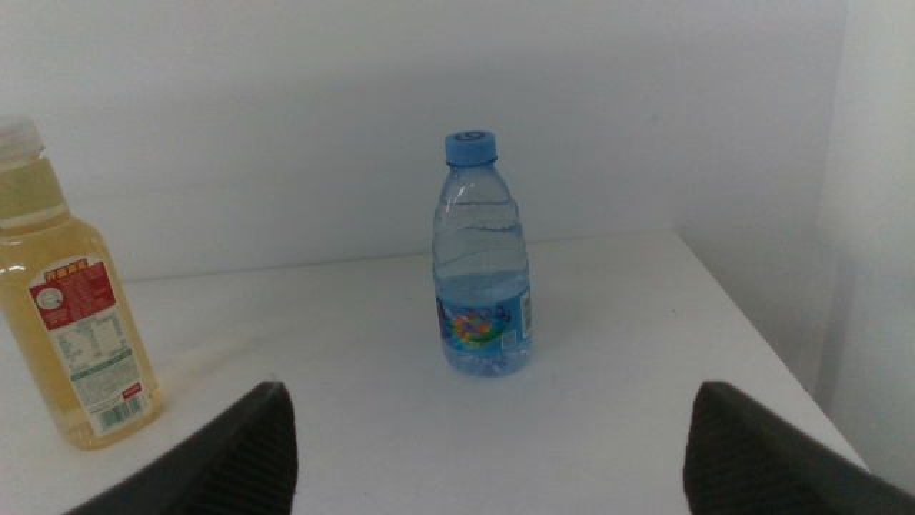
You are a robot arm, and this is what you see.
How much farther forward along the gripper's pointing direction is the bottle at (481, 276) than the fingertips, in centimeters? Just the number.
28.4
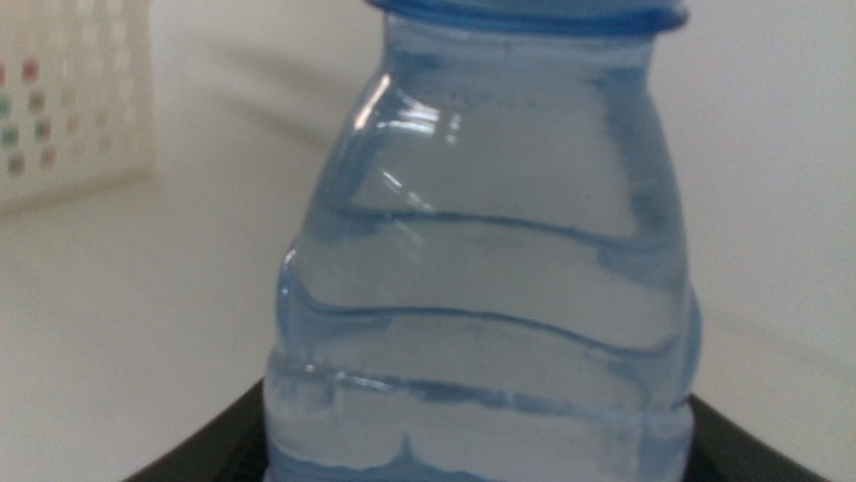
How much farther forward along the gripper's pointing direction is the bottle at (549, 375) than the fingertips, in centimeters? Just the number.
10.9
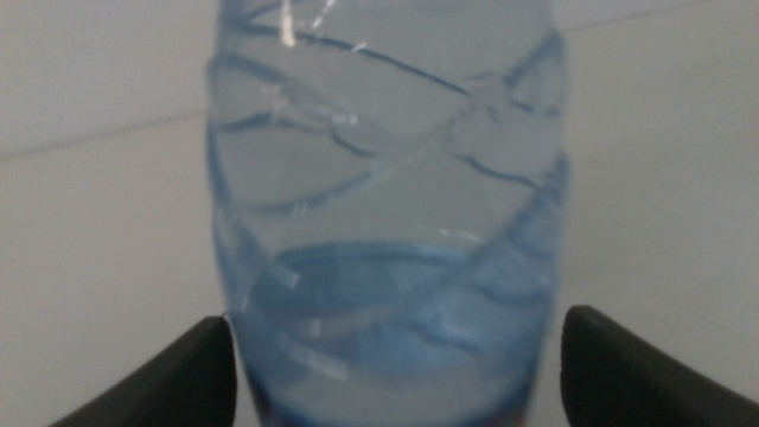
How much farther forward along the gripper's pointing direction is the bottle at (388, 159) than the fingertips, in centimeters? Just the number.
17.2
